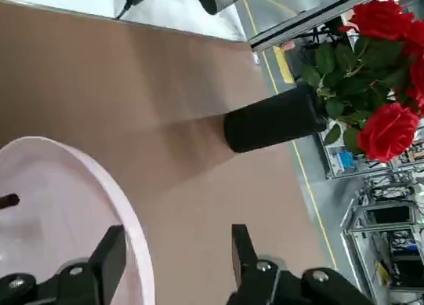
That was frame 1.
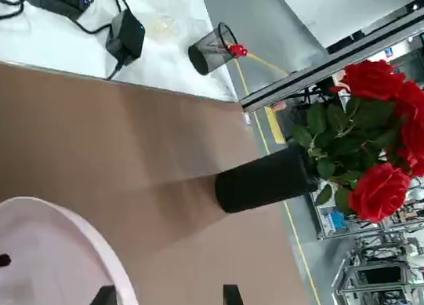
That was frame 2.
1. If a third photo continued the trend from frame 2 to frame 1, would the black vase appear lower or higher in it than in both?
higher
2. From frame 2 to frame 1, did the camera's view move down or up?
down
